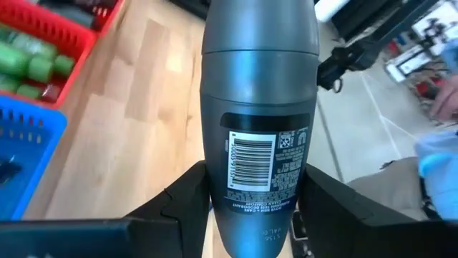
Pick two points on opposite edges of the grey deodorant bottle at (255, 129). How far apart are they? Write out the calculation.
Physical size ≈ 4.0 cm
Edge pixels: (202, 129), (311, 129)
Size in pixels = 311 - 202 = 109 px
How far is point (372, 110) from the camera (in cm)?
357.4
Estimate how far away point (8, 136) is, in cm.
21.7
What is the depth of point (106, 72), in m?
0.317
